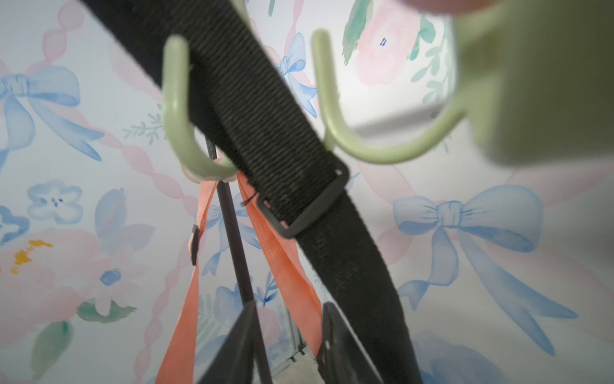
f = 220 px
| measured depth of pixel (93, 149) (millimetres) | 393 |
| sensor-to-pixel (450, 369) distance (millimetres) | 284 |
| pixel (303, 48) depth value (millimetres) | 403 |
